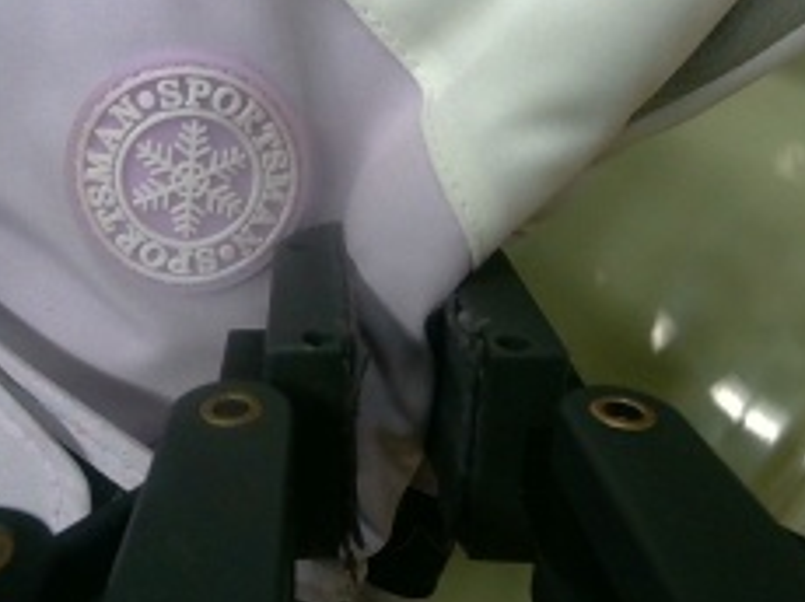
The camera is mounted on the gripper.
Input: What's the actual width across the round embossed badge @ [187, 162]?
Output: 2.8 cm.
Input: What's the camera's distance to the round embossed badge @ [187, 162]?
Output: 9.6 cm.
